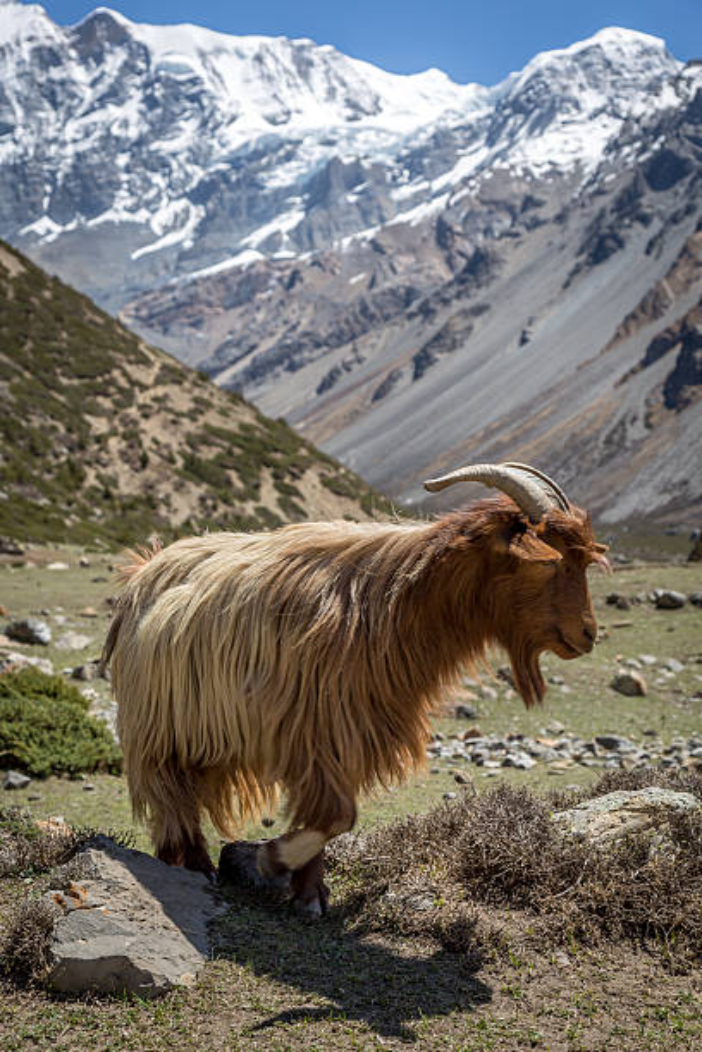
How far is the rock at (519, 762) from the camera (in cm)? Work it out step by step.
Endpoints: (503, 759), (536, 763)
True size ≈ 38.2 cm
Size in the image = √((536 − 503)² + (763 − 759)²) = 33 px
Focal length ≈ 930 px
Depth = focal length × true size / size in the image = 930 × 38.2 / 33 = 1076.5 cm
